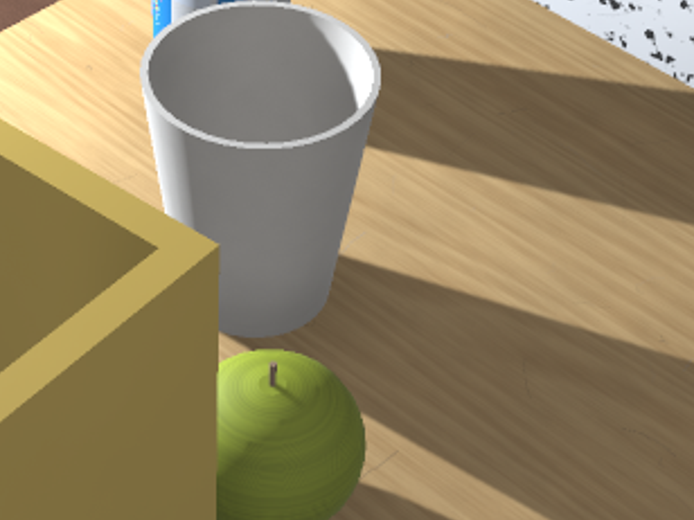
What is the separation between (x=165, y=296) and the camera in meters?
0.496

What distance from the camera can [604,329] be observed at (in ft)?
2.408

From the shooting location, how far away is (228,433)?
1.992 feet

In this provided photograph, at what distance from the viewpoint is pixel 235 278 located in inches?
27.21

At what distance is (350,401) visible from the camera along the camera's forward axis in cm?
62.8

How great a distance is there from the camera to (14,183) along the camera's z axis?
535 millimetres

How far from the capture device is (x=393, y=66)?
85.3 centimetres

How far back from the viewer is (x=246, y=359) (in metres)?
0.629

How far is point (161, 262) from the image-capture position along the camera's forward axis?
1.646 ft
